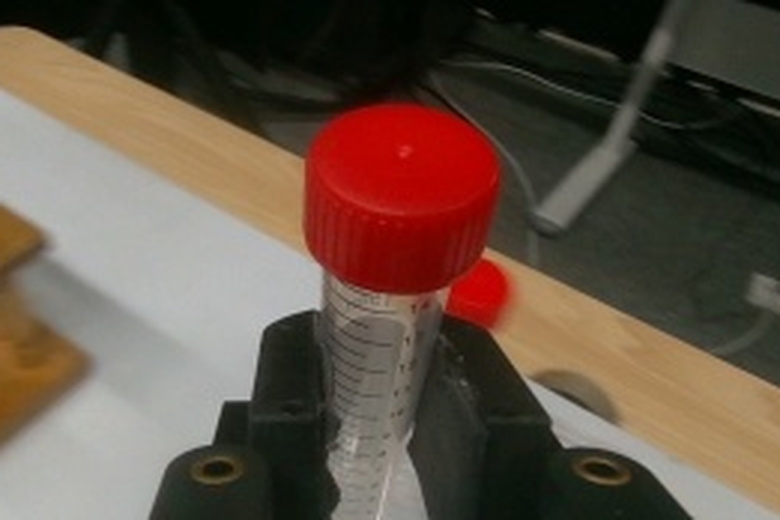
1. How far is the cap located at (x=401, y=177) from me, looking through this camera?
approx. 5.6 centimeters
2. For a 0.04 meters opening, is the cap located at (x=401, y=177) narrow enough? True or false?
true
